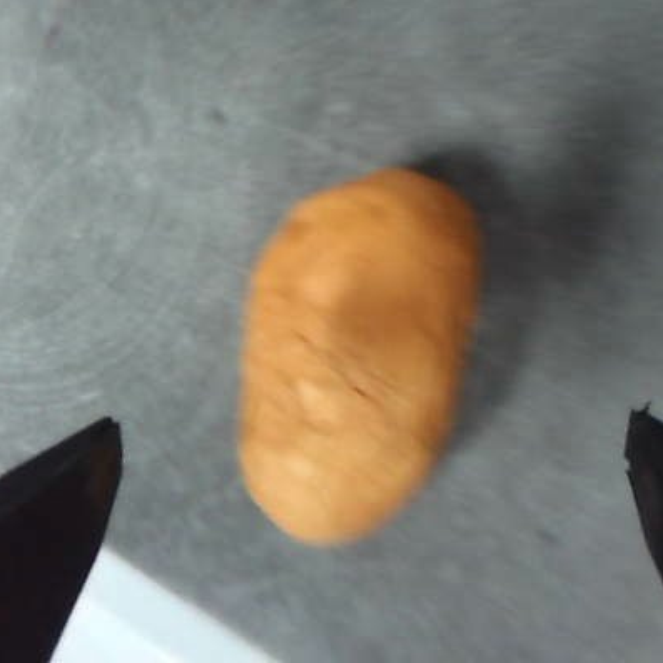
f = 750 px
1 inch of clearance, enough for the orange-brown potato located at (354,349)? no
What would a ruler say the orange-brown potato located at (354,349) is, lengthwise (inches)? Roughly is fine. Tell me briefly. From one end to the other, the orange-brown potato located at (354,349) is roughly 3 inches.
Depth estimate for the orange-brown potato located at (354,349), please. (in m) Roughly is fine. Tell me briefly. From the lens, the orange-brown potato located at (354,349) is about 0.16 meters away.
